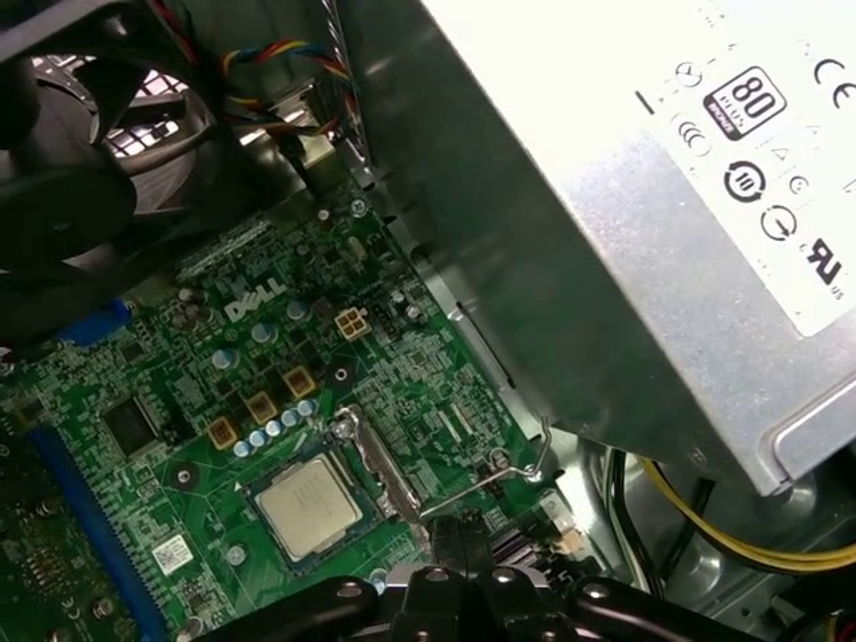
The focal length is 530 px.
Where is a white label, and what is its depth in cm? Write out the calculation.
Location: (174, 554)
Opposite edges: (158, 563), (187, 546)
Apparent span = √((187 − 158)² + (563 − 546)²) = 34 px
Actual span ≈ 1.3 cm
Distance from the camera = focal length × actual span ÷ apparent span = 530 × 1.3 ÷ 34 = 20.3 cm
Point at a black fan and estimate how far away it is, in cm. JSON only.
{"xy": [94, 220], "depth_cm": 13.2}
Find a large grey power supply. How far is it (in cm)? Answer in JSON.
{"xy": [622, 174], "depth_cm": 8.2}
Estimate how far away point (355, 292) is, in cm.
22.2
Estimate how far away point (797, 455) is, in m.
0.078
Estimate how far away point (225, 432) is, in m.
0.208
